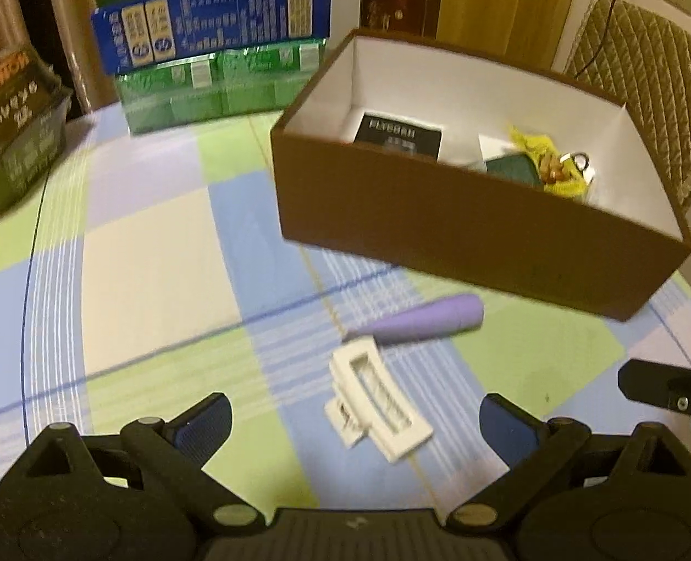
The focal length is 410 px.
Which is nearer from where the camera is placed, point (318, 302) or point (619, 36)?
point (318, 302)

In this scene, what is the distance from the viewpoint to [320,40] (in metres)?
0.430

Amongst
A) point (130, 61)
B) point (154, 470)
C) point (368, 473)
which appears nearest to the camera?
point (154, 470)

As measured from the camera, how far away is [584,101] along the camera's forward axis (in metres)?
0.395

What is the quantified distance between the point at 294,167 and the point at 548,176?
0.266 meters

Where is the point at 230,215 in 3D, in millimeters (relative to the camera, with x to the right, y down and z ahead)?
(-109, -62, 376)

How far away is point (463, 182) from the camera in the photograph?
0.261 meters

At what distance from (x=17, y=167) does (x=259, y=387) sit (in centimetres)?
40.2

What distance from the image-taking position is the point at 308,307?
12.54 inches

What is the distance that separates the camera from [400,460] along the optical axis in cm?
24.9

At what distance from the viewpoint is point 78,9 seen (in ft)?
1.762

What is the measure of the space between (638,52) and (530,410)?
848 millimetres

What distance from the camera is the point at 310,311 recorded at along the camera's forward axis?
0.317m

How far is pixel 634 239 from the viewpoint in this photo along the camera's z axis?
24.5cm

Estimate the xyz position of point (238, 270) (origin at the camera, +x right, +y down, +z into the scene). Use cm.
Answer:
(-9.0, -0.9, 33.8)

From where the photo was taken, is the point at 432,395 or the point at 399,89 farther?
the point at 399,89

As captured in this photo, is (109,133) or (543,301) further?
(109,133)

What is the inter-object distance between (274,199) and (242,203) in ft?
0.103

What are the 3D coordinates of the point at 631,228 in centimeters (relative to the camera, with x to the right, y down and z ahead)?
(20.2, -4.0, 24.0)

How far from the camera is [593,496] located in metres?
0.057

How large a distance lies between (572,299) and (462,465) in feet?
0.571

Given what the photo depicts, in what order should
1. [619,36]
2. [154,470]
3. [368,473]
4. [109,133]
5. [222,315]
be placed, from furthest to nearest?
[619,36], [109,133], [222,315], [368,473], [154,470]

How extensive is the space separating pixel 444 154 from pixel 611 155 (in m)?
0.210
